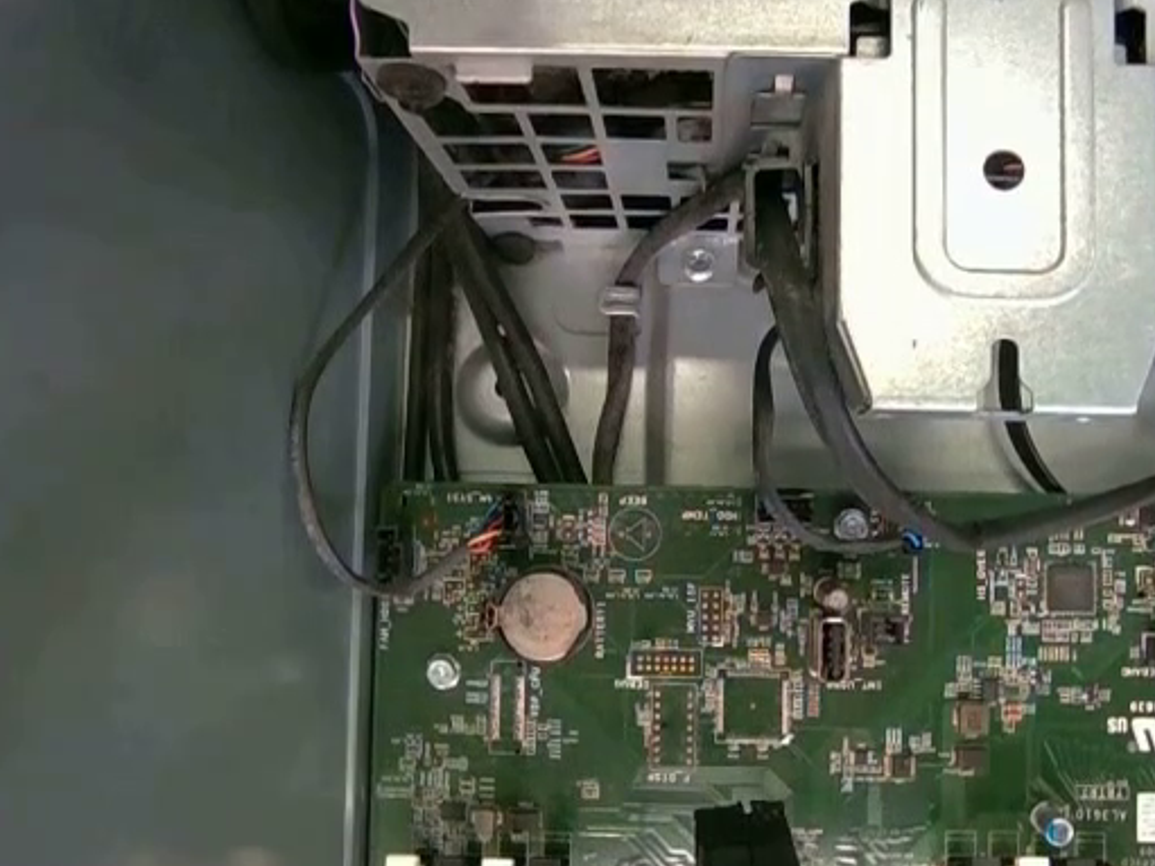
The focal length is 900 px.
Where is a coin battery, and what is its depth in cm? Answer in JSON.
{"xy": [543, 611], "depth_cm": 20.3}
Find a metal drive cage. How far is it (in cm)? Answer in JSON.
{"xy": [968, 148], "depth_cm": 13.1}
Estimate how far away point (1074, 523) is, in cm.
20.2
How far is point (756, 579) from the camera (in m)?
0.210
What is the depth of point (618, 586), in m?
0.210
